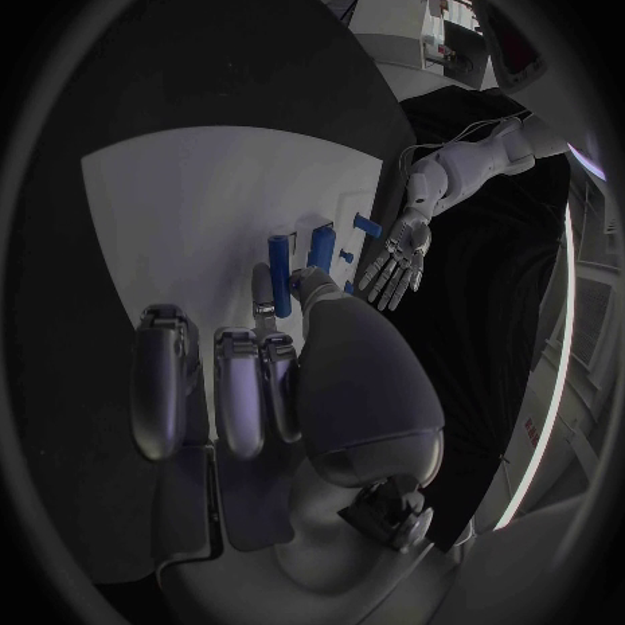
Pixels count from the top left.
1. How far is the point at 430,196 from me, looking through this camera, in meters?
Its depth is about 0.322 meters.
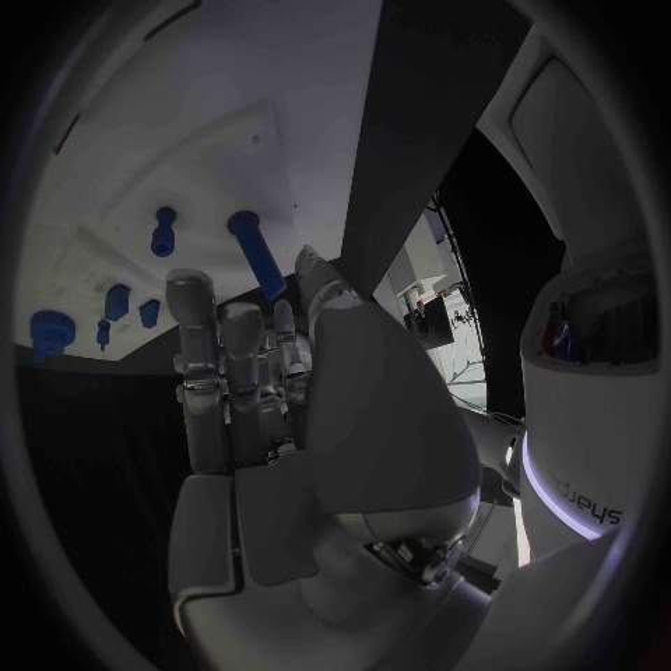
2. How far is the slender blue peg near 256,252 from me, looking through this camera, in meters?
Its depth is about 0.107 meters.
